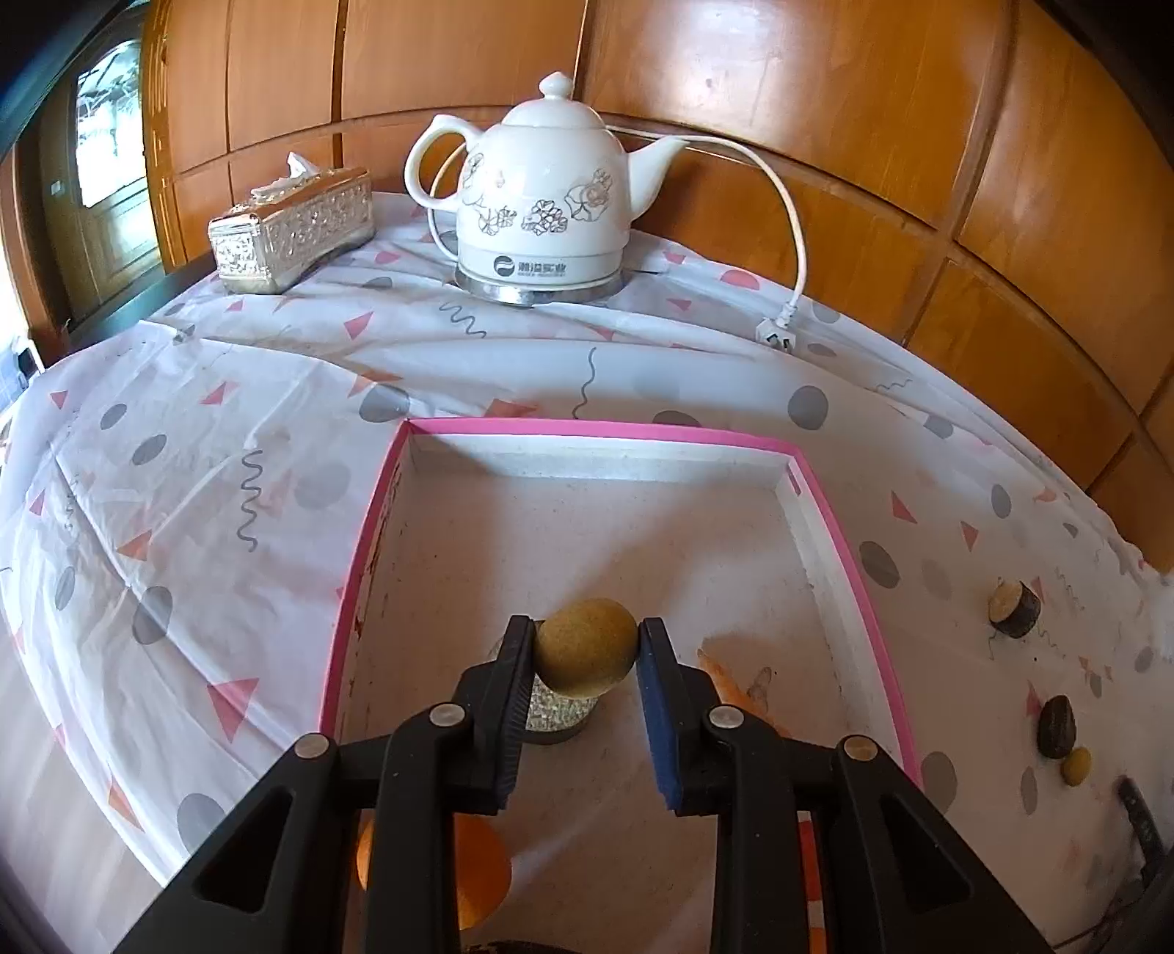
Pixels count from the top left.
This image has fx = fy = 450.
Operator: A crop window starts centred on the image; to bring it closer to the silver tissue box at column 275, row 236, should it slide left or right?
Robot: left
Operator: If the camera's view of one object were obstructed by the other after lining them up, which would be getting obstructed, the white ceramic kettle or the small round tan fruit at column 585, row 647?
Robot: the white ceramic kettle
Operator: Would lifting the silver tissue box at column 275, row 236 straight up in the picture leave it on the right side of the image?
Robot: no
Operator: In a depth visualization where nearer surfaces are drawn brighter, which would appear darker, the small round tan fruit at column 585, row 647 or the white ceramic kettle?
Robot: the white ceramic kettle
